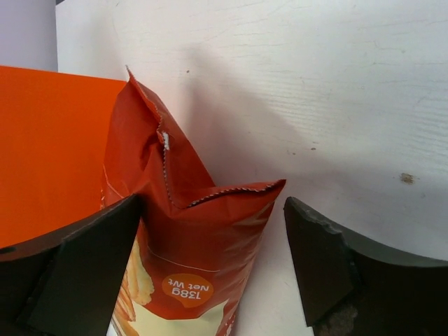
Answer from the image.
Check the distance from my fingertips to the chip bag @ (197,260). Measure in m.
~0.031 m
